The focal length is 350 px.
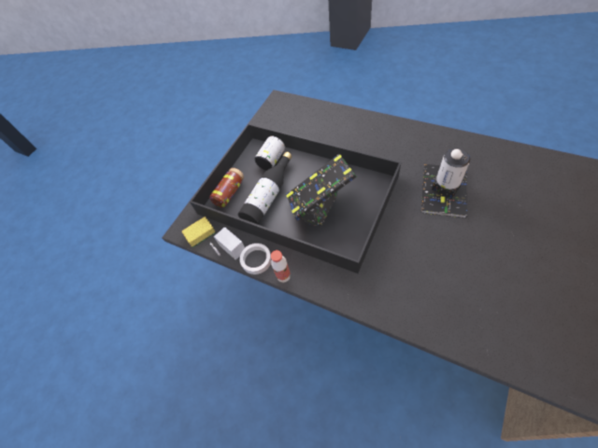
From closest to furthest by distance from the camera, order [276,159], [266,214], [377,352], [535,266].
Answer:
[535,266], [266,214], [276,159], [377,352]

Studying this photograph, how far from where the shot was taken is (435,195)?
116.0 centimetres

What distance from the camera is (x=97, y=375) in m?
1.661

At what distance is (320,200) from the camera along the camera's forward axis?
1071 mm

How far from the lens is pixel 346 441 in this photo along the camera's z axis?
140.5 centimetres

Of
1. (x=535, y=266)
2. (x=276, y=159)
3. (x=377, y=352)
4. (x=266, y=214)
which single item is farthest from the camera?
(x=377, y=352)

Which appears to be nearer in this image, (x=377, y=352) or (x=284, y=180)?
(x=284, y=180)

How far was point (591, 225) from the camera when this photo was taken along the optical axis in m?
1.054

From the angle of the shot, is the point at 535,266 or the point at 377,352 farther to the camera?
the point at 377,352

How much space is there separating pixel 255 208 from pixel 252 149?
346 millimetres

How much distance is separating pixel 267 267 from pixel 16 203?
85.63 inches

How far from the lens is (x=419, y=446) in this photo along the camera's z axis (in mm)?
1367

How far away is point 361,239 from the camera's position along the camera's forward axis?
44.00 inches

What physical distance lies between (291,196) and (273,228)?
0.123m

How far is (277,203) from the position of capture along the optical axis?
123.4cm

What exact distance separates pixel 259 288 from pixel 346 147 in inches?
33.96

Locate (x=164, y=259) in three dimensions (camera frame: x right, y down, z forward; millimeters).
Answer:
(-743, 199, 1961)

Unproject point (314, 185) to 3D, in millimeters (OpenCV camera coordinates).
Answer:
(50, -125, 1140)

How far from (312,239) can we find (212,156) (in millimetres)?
1453

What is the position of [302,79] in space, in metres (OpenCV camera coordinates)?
(0.025, -1.095, 2.683)

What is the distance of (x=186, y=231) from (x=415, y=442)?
118.5cm

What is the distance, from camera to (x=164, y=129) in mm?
2562
